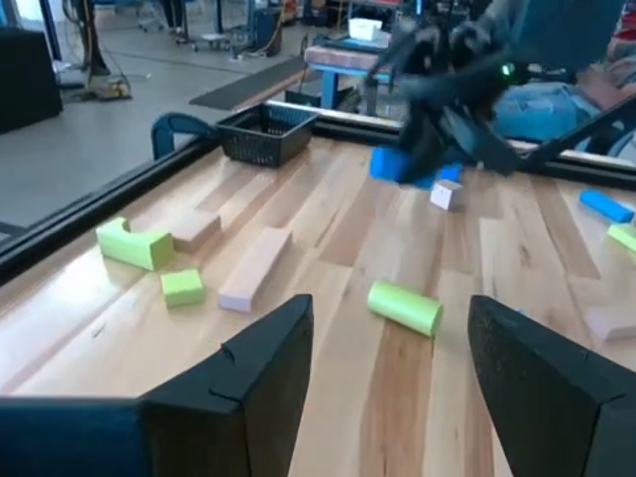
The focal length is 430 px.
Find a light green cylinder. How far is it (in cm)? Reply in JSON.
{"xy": [396, 302], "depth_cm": 36.9}
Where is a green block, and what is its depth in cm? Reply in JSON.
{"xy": [635, 239], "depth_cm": 53.6}
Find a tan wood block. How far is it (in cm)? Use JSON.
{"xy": [243, 285], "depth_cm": 38.4}
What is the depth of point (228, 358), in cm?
7.1
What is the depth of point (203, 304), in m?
0.371
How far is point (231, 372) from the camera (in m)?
0.066
